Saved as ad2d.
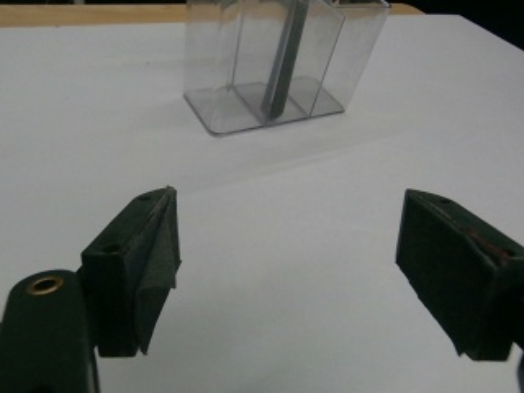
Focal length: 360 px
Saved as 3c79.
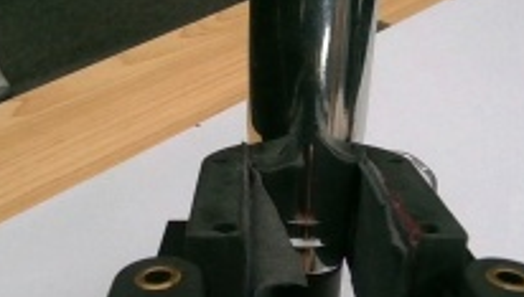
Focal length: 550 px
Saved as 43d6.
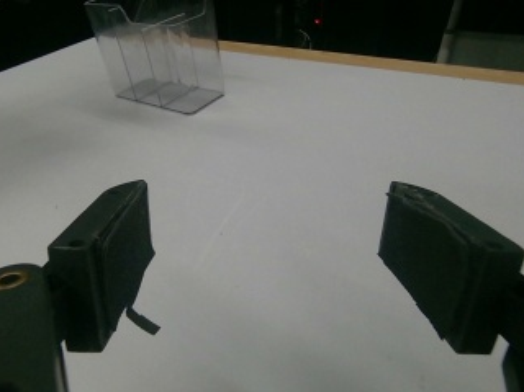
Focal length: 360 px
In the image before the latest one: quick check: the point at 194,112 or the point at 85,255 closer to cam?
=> The point at 85,255.
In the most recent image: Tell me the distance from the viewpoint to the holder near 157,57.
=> 12.9 inches.
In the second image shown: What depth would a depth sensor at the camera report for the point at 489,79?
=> 12.7 inches.
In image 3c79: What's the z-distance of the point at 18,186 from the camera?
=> 11.3 inches.
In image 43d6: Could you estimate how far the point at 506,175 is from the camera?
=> 9.8 inches.
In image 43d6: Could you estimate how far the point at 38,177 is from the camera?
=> 11.2 inches.
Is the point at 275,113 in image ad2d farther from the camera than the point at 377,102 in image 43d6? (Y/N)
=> N.
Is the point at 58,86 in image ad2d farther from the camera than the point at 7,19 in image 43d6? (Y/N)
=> N.
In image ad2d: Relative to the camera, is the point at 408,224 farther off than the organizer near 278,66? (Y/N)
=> N.
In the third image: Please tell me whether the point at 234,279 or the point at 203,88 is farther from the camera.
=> The point at 203,88.
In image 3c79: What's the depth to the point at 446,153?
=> 11.2 inches.
